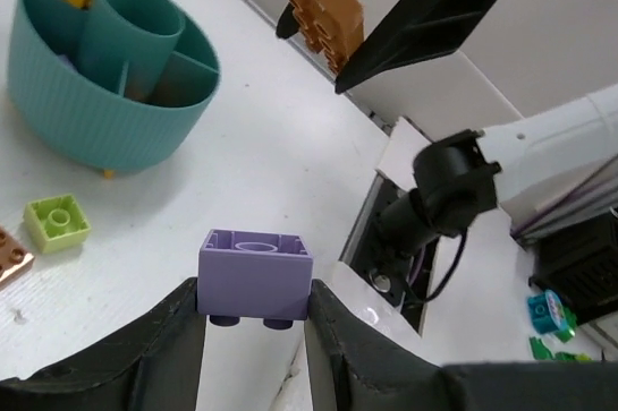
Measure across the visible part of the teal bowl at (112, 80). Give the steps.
Physical size ≈ 14.9 cm
Edge pixels: (9, 54), (217, 87)
Size in pixels = sqrt((217 - 9)^2 + (87 - 54)^2) = 211 px
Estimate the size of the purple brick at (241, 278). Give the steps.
Physical size ≈ 3.2 cm
Edge pixels: (198, 275), (309, 283)
Size in pixels = sqrt((309 - 198)^2 + (283 - 275)^2) = 111 px
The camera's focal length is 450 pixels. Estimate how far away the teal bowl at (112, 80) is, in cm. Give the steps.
Depth = focal length * physical size / size in pixels = 450 * 14.9 / 211 = 31.8 cm
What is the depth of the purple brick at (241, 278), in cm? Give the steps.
Depth = focal length * physical size / size in pixels = 450 * 3.2 / 111 = 13.0 cm
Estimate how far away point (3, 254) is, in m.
0.282
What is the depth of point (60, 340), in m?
0.284
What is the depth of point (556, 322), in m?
0.648
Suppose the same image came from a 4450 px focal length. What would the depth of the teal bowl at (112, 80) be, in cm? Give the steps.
Depth = focal length * physical size / size in pixels = 4450 * 14.9 / 211 = 314.2 cm
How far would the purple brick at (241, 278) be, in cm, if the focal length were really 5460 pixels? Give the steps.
Depth = focal length * physical size / size in pixels = 5460 * 3.2 / 111 = 157.4 cm
